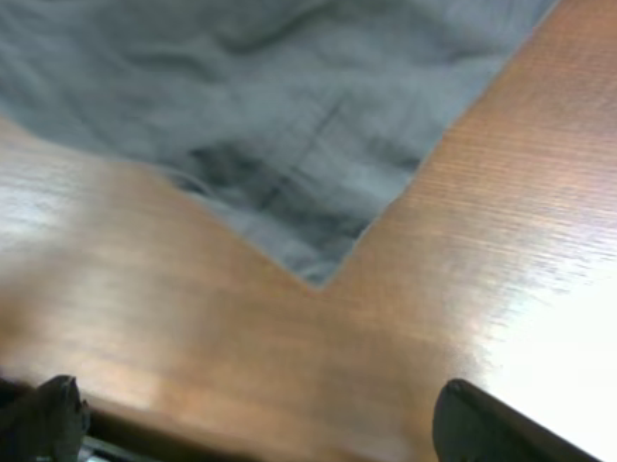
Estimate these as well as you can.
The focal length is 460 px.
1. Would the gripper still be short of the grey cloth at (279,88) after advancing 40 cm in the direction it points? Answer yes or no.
No.
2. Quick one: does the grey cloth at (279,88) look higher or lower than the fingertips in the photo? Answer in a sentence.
The grey cloth at (279,88) is higher in the photo.
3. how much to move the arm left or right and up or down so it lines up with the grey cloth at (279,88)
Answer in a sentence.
Move the gripper 1.0 cm right and 4.2 cm up.
